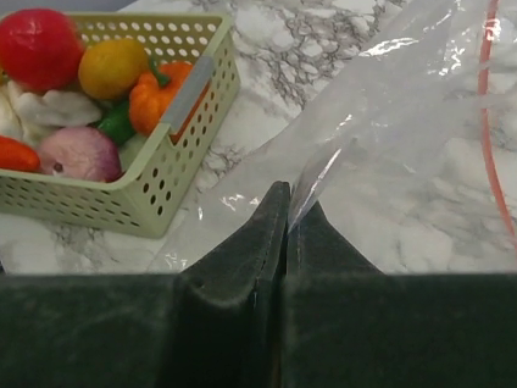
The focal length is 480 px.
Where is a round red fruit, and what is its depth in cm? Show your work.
Pixel: (39, 49)
Endpoints: (39, 9), (39, 90)
Apparent size = 90 - 9 = 81 px
Actual size ≈ 7.6 cm
Distance = focal length * actual size / apparent size = 480 * 7.6 / 81 = 45.0 cm
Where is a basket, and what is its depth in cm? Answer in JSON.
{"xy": [137, 206], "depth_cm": 35.0}
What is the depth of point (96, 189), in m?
0.329
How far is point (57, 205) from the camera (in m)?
0.388
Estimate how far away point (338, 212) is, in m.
0.384
